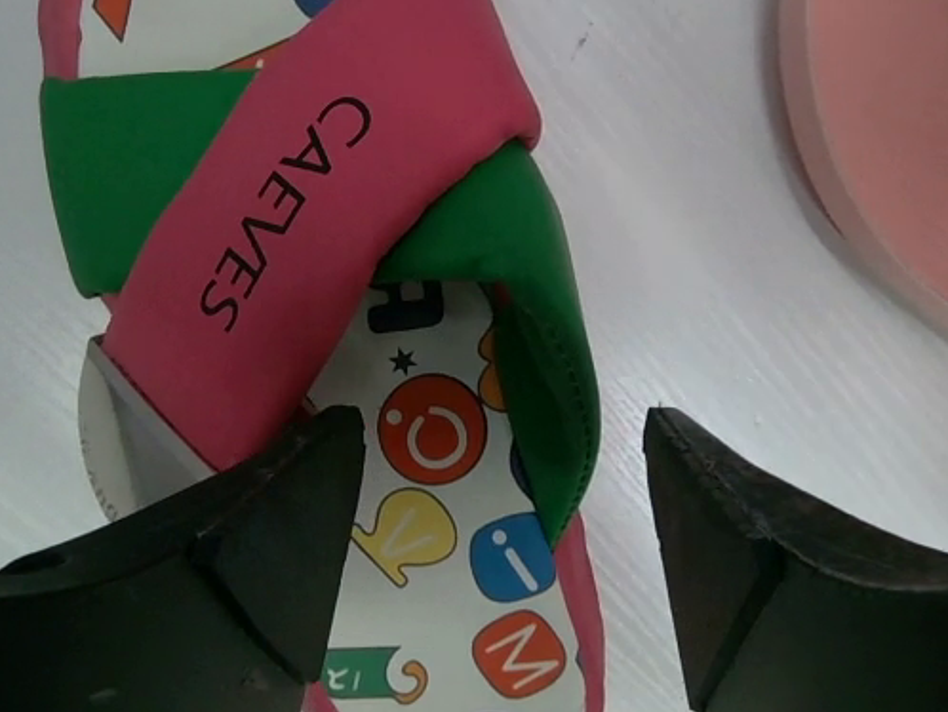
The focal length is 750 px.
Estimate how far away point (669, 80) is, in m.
0.213
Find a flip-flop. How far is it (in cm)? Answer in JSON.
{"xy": [235, 202], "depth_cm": 12.8}
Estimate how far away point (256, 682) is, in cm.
9.6
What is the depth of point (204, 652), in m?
0.082
